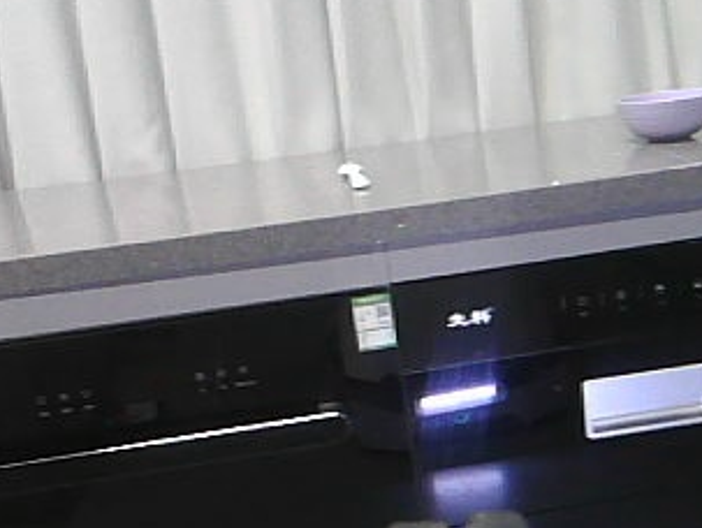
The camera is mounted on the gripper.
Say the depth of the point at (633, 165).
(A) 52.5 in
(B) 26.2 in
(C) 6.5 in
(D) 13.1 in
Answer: A
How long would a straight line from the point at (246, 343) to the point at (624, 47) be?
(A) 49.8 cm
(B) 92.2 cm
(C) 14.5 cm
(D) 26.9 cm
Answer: B
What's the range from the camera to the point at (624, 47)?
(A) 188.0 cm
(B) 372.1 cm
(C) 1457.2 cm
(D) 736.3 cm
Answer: A
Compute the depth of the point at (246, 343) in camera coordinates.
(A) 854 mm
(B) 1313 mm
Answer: B
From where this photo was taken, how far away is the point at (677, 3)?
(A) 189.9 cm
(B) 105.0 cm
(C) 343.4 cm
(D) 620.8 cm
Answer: A
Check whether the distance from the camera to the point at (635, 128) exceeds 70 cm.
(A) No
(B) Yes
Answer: B
